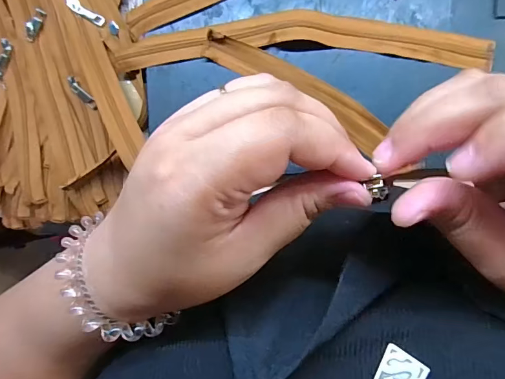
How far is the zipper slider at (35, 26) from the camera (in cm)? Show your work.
Endpoints: (45, 12), (26, 37)
Actual size ≈ 3.4 cm
Apparent size = sqrt((45 - 26)^2 + (37 - 12)^2) = 31 px
Focal length ≈ 390 px
Distance from the camera = focal length * actual size / apparent size = 390 * 3.4 / 31 = 42.8 cm
